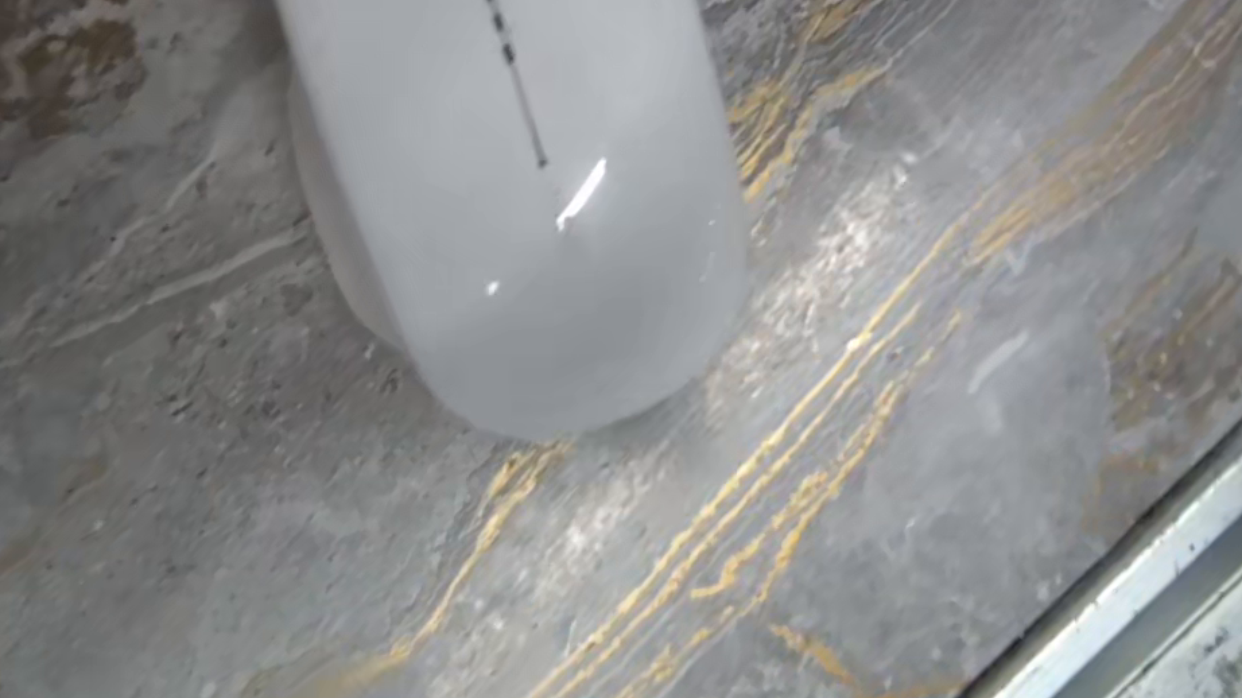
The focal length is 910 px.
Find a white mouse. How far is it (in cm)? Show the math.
Pixel: (513, 150)
Edges: (292, 96), (697, 4)
Span in the image = sqrt((697 - 292)^2 + (96 - 4)^2) = 415 px
True span: about 6.2 cm
Depth = focal length * true span / span in the image = 910 * 6.2 / 415 = 13.6 cm
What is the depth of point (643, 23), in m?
0.135
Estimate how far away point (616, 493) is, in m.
0.168
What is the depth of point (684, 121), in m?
0.138
